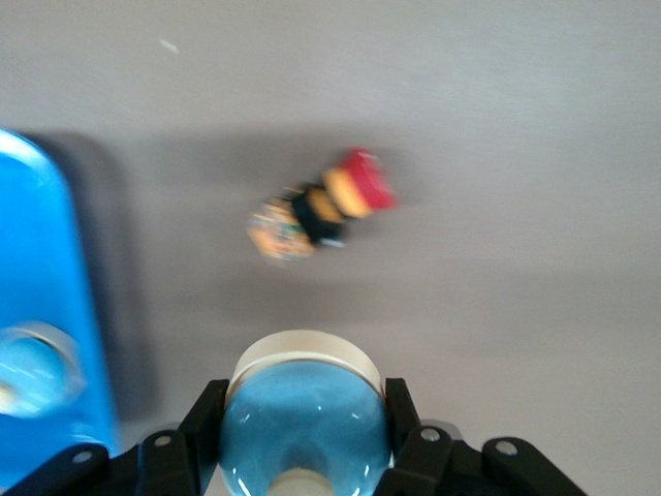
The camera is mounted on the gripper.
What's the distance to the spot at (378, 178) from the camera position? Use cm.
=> 21.3 centimetres.
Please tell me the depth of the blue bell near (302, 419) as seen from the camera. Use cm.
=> 11.7 centimetres.
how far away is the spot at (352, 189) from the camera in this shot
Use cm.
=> 21.2 centimetres.
